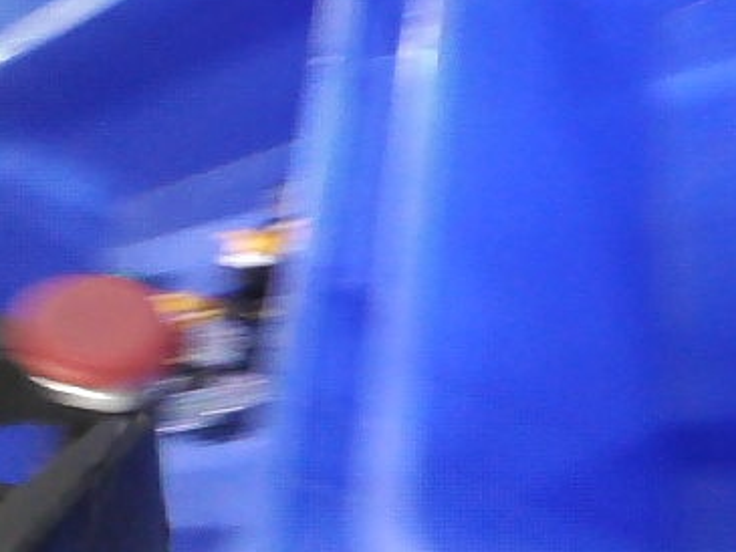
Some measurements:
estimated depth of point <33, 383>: 29.0 centimeters.
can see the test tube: No.
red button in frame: Yes.
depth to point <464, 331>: 32.3 centimeters.
